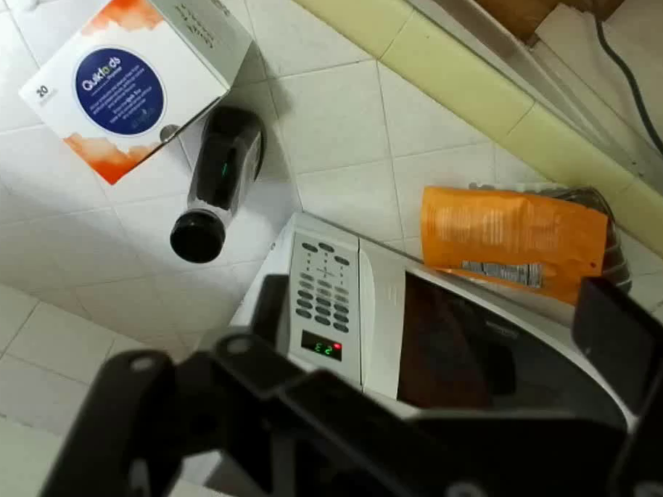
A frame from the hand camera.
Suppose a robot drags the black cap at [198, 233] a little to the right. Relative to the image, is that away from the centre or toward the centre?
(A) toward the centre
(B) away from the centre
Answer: (A) toward the centre
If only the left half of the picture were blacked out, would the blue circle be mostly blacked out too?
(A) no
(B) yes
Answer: (B) yes
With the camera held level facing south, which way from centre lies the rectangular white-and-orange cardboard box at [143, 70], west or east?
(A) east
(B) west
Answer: (A) east
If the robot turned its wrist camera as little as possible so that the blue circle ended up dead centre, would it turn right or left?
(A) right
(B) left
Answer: (B) left
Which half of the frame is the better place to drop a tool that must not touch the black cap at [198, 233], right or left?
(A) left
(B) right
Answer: (B) right
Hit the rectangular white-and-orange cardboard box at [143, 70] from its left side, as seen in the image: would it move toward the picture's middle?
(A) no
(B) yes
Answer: (B) yes
